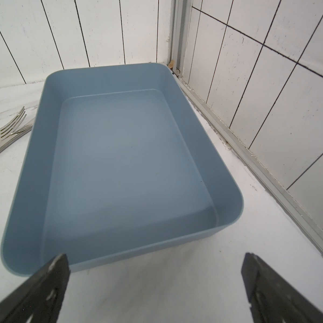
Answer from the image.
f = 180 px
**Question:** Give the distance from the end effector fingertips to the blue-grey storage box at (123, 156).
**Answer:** 15.0 centimeters.

